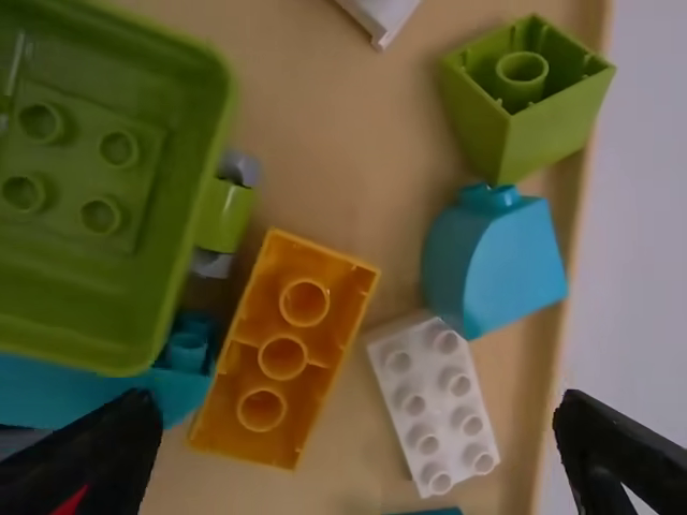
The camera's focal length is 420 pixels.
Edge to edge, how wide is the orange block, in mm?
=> 30 mm
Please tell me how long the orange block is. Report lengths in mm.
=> 61 mm
